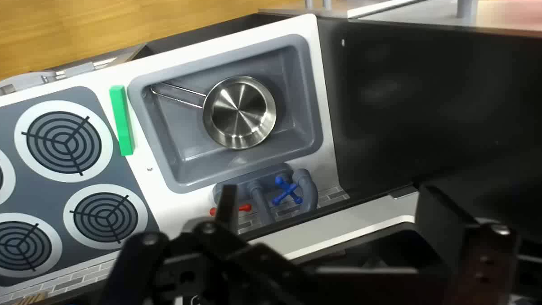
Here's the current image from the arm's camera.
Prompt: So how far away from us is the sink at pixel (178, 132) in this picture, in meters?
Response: About 0.530 m.

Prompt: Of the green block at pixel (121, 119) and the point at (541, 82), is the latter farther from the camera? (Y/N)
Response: N

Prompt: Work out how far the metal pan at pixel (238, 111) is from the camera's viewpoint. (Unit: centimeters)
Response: Roughly 53.1 cm.

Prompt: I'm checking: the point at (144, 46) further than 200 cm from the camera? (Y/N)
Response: N

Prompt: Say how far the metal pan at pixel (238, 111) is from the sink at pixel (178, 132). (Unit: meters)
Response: Looks like 0.103 m.

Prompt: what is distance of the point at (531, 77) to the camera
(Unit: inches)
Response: Approximately 8.2 in.

